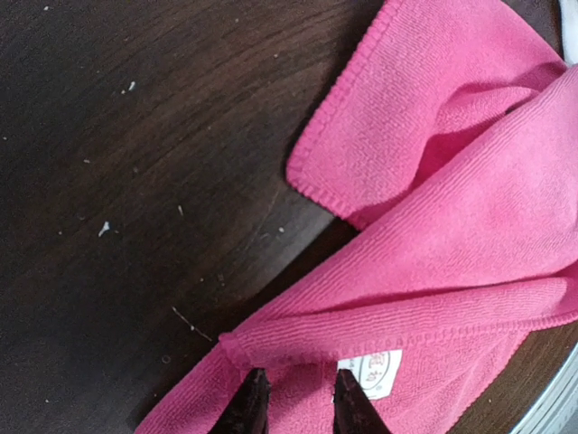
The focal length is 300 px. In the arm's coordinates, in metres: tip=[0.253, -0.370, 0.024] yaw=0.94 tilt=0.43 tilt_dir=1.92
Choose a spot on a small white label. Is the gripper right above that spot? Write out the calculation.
Small white label: pixel (374, 371)
Spot straight below the gripper: (295, 374)
Error right in the picture ~ 0.030 m
Error up in the picture ~ -0.002 m
Picture right, in the arm's axes = (cos(yaw), sin(yaw)) = (cos(0.94), sin(0.94)) = (0.590, 0.808)
Picture up, in the arm's axes = (-sin(yaw), cos(yaw)) = (-0.808, 0.590)
Move = error right * picture right + error up * picture up = 0.030 * (0.590, 0.808) + (-0.002) * (-0.808, 0.590) = (0.019, 0.023) m
New position = tip + move = (0.253, -0.370) + (0.019, 0.023) = (0.272, -0.347) m
Length of the move = sqrt(0.019**2 + 0.023**2) = 0.030 m
Lined up (within 0.02 m)? 0.030 >= 0.02, so no
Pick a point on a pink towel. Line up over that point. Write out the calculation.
Pink towel: pixel (440, 145)
Spot straight below the gripper: (295, 374)
Error right in the picture ~ 0.058 m
Error up in the picture ~ 0.083 m
Picture right, in the arm's axes = (cos(yaw), sin(yaw)) = (cos(0.94), sin(0.94)) = (0.590, 0.808)
Picture up, in the arm's axes = (-sin(yaw), cos(yaw)) = (-0.808, 0.590)
Move = error right * picture right + error up * picture up = 0.058 * (0.590, 0.808) + 0.083 * (-0.808, 0.590) = (-0.033, 0.096) m
New position = tip + move = (0.253, -0.370) + (-0.033, 0.096) = (0.220, -0.274) m
Length of the move = sqrt((-0.033)**2 + 0.096**2) = 0.102 m
Lined up before moving (within 0.02 m)? 0.102 >= 0.02, so no
